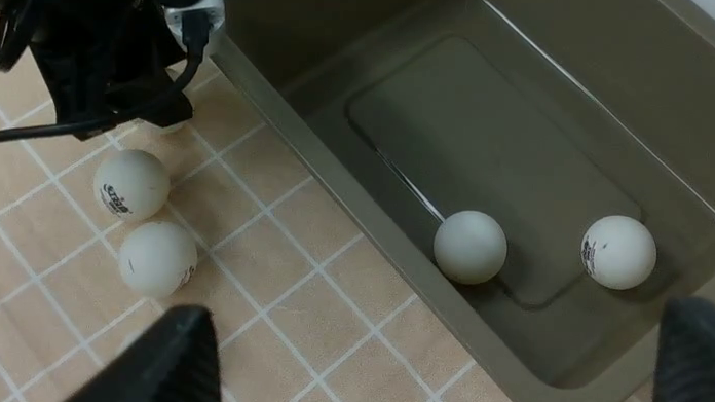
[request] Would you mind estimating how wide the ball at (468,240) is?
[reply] ~3.9 centimeters.
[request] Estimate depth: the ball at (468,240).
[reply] ~49.4 centimeters.
